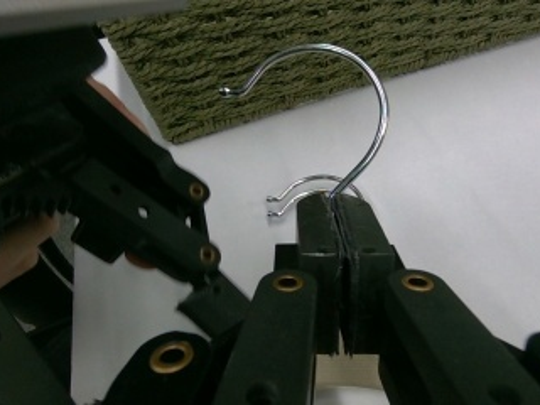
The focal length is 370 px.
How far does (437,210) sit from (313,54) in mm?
114

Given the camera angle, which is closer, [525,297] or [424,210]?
[525,297]

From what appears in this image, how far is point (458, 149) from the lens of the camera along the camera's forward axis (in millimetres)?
207

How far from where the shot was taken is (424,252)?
0.175 meters

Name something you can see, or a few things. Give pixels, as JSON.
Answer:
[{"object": "chrome hook", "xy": [383, 110]}]

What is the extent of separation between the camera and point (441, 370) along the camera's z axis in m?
0.049

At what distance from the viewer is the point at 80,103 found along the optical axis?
11.6 cm

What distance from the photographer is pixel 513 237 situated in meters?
0.171

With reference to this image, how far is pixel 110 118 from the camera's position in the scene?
0.120 m

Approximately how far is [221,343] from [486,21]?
26.6cm

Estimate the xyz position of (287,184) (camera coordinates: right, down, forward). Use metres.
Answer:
(0.011, -0.010, 0.213)

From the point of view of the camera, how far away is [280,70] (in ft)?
0.718

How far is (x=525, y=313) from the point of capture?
5.92 inches

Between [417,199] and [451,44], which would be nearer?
[417,199]

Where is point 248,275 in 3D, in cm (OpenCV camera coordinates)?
(-1.0, 3.7, 18.4)

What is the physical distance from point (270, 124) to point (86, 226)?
5.80 inches

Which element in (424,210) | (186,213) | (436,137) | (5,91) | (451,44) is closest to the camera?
(5,91)

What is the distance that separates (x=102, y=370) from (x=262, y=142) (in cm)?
14.9
